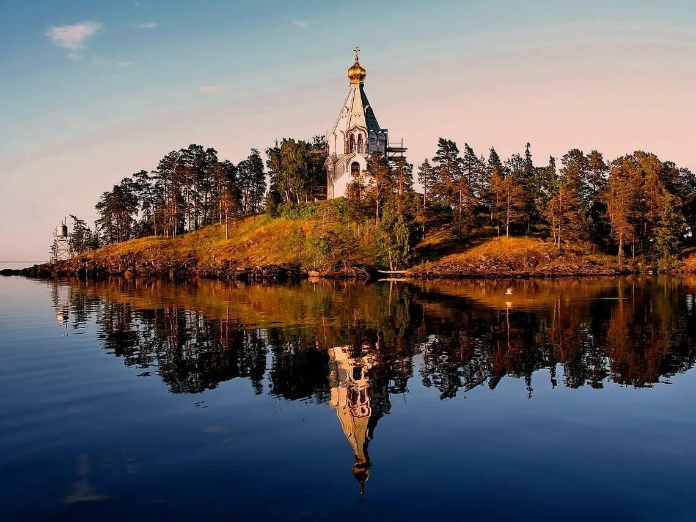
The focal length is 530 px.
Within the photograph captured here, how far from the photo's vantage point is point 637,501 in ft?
33.3

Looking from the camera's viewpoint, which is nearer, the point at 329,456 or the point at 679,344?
the point at 329,456

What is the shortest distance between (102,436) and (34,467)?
2120 millimetres

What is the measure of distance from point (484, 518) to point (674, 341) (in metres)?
21.5

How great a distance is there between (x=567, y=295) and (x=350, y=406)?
40335 millimetres

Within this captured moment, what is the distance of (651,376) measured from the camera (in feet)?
64.3

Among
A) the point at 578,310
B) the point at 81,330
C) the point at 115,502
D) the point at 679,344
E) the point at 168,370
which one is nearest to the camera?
the point at 115,502

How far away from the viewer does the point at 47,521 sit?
31.2 ft

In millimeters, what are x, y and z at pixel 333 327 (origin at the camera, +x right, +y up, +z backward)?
(-890, -4009, -32084)

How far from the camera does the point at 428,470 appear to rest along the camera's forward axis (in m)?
11.6

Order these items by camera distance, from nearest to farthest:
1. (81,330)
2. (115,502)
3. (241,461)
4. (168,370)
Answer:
(115,502) → (241,461) → (168,370) → (81,330)

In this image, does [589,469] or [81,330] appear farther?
[81,330]

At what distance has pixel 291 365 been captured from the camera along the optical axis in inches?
865

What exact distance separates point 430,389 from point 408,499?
7.82 meters

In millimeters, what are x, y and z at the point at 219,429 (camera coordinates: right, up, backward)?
(-3456, -4536, -14289)

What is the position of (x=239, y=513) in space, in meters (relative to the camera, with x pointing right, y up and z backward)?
(-2.01, -4.66, -9.82)

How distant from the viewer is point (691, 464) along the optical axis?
462 inches

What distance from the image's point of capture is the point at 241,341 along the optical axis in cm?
2755

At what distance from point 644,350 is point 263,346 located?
17666 mm

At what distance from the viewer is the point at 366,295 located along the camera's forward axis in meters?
54.6

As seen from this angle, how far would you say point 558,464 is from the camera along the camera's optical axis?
1182cm

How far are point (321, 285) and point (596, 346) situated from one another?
47819mm

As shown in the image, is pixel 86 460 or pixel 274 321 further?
pixel 274 321
